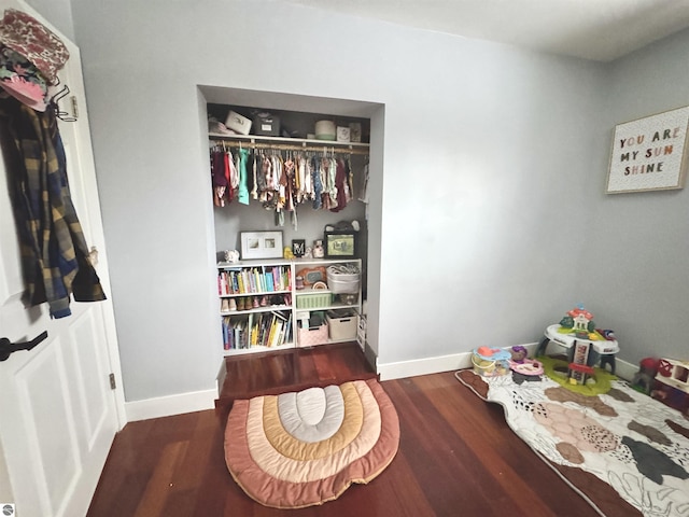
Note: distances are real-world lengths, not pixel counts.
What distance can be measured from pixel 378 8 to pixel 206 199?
156cm

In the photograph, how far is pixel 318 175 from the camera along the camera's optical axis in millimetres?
2225

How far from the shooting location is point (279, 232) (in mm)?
2578

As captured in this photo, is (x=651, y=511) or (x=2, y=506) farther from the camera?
(x=651, y=511)

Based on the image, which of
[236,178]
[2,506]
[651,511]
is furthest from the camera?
[236,178]

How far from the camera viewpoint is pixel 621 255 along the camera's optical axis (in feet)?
7.27

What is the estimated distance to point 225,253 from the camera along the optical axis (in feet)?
8.17

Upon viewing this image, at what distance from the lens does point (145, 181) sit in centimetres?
157

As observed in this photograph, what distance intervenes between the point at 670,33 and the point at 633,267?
1.63 metres

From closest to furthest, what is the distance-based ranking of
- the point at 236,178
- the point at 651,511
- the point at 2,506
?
the point at 2,506
the point at 651,511
the point at 236,178

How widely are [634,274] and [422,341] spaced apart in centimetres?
174

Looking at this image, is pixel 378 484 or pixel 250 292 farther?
pixel 250 292

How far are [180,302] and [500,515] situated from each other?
203cm

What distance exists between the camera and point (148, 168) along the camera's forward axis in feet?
5.12

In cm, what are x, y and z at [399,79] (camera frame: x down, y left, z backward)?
(-121, -37, -183)

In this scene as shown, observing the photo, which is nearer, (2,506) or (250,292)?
(2,506)

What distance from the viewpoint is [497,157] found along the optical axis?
210cm

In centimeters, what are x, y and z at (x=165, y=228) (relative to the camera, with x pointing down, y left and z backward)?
(-18, 108, -163)

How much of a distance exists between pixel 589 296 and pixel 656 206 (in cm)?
86

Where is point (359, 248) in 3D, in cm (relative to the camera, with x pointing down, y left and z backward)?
(-10, -15, -277)

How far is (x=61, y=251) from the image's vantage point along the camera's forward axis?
993 millimetres

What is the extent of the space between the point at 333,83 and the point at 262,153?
2.52 ft

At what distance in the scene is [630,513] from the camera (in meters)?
1.23
